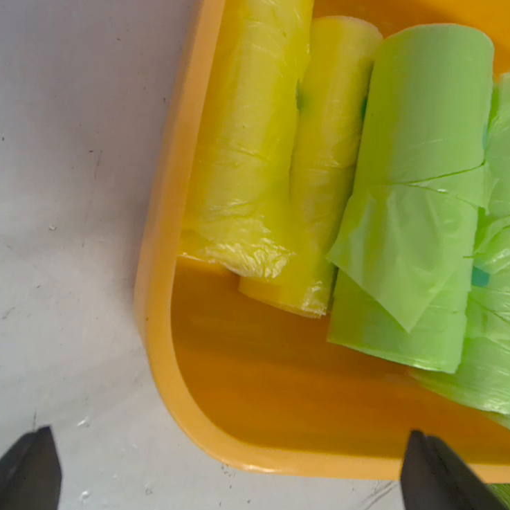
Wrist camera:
<question>If the image is split into two equal columns numbered 0 and 1 from the right, which holds the yellow roll at <344, 39>, column 0 or column 1?</question>
<answer>Column 0.</answer>
<question>Would the yellow roll at <344, 39> be on the right or left hand side of a person looking over the camera's shoulder?</question>
<answer>Right.</answer>
<question>Would you need to subtract from the green trash-bag roll at <400, 252>'s x-coordinate to reach the centre's x?</question>
<answer>Yes.</answer>
